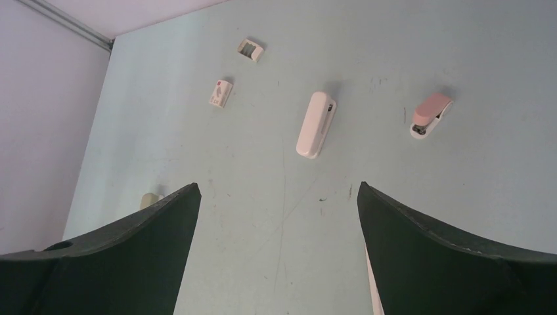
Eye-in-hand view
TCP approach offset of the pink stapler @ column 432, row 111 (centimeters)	19.4
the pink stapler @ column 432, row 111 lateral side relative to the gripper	right
